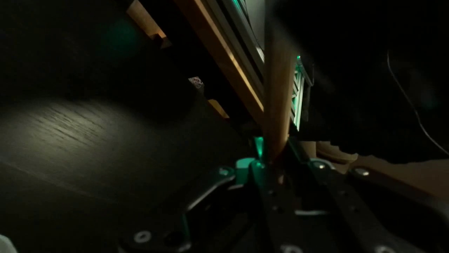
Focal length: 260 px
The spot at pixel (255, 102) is 68mm above the table.
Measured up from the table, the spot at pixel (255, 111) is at 58mm.
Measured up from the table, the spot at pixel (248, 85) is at 73mm.
